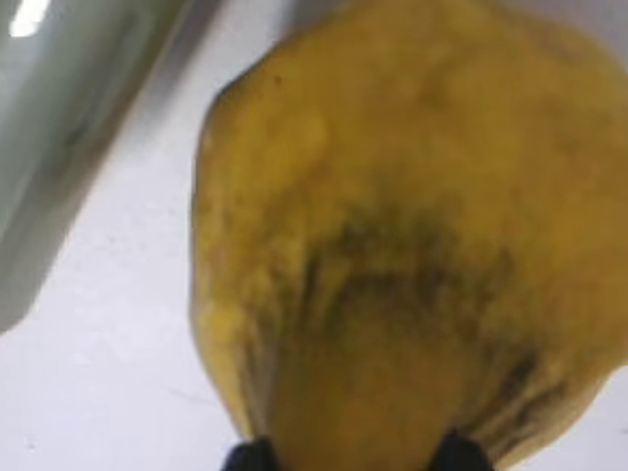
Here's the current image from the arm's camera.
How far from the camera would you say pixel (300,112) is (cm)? 13.5 cm
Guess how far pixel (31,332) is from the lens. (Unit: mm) 210 mm
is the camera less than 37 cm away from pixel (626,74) yes
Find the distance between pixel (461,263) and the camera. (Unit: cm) 12.2 cm
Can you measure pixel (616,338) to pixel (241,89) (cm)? 6.1 cm
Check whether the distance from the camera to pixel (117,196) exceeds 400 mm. no
